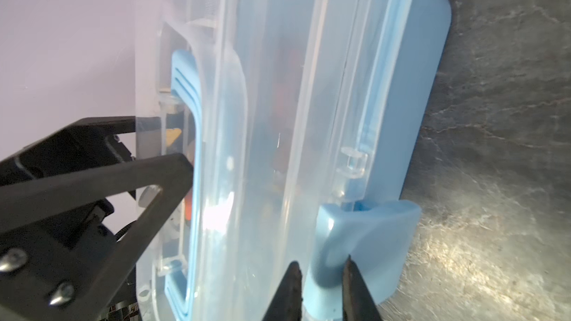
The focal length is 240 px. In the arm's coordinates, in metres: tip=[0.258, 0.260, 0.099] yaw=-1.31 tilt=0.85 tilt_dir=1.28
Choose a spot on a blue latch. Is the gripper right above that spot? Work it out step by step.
Blue latch: pixel (371, 244)
Spot straight below the gripper: (319, 278)
Error right in the image ≈ 0.014 m
Error up in the image ≈ 0.012 m
Image right, in the arm's axes = (cos(yaw), sin(yaw)) = (cos(-1.31), sin(-1.31)) = (0.258, -0.966)
Image up, in the arm's axes = (-sin(yaw), cos(yaw)) = (0.966, 0.258)
Move = error right × image right + error up × image up = 0.014 × (0.258, -0.966) + 0.012 × (0.966, 0.258) = (0.015, -0.010) m
Goal = tip + move = (0.258, 0.260) + (0.015, -0.010) = (0.273, 0.250) m
Length of the move = √(0.015² + (-0.010)²) = 0.018 m
Lined up (within 0.02 m)? 0.018 < 0.02, so yes
